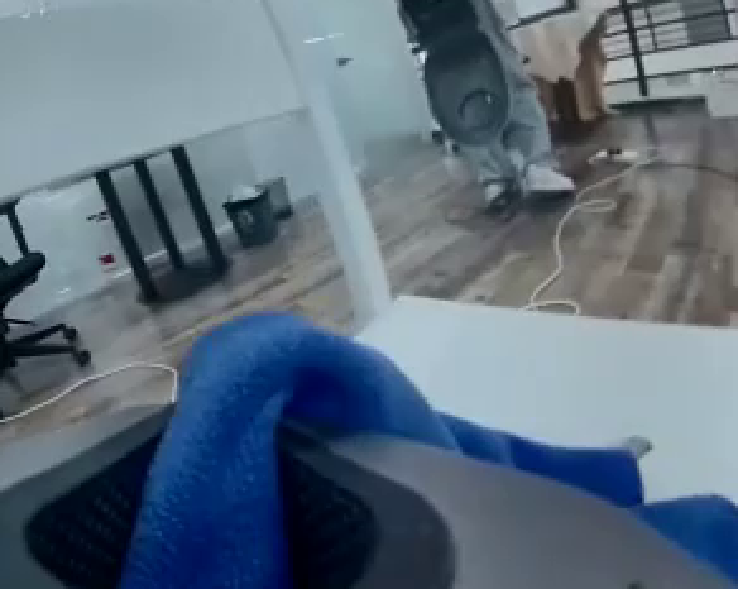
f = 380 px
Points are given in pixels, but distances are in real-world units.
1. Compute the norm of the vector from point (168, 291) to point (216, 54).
Approx. 1.80 m
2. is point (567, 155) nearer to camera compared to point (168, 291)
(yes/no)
No
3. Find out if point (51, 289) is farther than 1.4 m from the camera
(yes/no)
Yes
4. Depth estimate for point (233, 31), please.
Approx. 0.22 m
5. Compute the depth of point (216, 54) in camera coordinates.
Approx. 0.21 m
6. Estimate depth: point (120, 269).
Approx. 2.10 m
